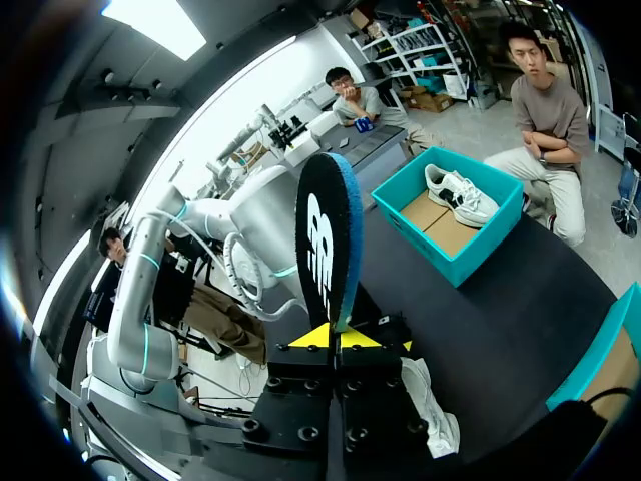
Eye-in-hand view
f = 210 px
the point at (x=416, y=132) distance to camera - 152 cm.
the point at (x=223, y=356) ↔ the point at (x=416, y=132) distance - 313 cm.
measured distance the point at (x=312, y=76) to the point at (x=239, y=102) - 158 cm.
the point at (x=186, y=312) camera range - 122 cm.
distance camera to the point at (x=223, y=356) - 204 cm.
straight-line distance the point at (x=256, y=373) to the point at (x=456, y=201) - 207 cm.
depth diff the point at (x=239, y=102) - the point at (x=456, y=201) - 265 cm.
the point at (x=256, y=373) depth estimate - 165 cm.
